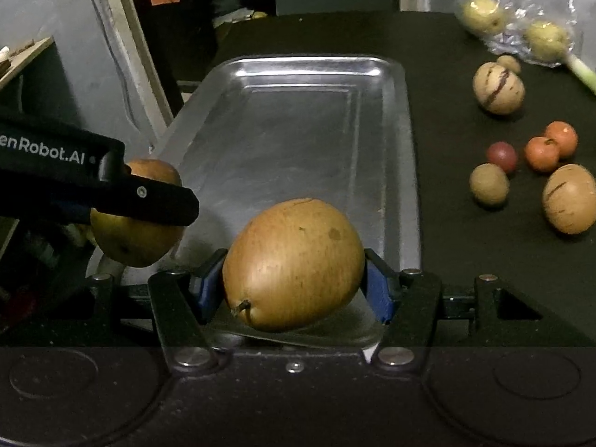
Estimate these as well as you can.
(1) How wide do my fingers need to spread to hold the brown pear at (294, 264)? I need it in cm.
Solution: Looks like 5.2 cm.
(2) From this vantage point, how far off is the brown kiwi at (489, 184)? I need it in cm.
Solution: Estimated at 20.3 cm.
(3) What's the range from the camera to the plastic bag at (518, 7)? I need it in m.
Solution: I'd say 0.330 m.
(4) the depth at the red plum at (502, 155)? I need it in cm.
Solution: 22.3 cm or so.
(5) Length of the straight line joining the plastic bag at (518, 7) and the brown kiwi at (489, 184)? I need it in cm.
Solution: ~29.0 cm
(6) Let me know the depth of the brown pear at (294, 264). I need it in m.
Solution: The camera is 0.108 m from the brown pear at (294, 264).
